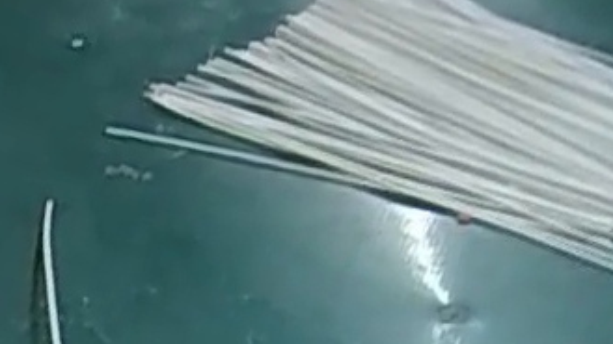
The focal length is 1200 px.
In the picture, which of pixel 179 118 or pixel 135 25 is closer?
pixel 179 118

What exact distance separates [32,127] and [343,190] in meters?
0.097

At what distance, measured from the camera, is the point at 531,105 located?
14.40 inches

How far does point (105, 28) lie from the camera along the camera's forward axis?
40.4 centimetres

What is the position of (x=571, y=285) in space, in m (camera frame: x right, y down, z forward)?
(0.066, 0.029, 0.303)

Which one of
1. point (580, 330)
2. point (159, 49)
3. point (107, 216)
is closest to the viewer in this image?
point (580, 330)

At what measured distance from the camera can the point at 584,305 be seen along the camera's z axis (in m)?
0.297

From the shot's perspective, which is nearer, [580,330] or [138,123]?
[580,330]

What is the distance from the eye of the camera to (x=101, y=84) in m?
0.369

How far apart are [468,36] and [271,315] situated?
0.487ft

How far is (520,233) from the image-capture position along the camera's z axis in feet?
1.060

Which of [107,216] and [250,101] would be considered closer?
[107,216]

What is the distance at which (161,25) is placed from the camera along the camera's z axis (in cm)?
41.2

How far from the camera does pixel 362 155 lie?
1.142 ft

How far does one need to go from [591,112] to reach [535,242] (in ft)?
0.185

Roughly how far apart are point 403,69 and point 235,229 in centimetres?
9.6

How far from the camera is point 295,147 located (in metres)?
0.350

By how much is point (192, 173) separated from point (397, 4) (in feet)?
0.362

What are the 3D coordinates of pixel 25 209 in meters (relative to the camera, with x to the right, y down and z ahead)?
(-0.074, 0.010, 0.314)

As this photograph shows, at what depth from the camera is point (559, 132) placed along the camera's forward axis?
0.353m

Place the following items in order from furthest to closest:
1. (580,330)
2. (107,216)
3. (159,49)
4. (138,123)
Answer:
(159,49), (138,123), (107,216), (580,330)

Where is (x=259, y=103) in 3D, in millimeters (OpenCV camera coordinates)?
(-14, -21, 366)

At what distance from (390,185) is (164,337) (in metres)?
0.088
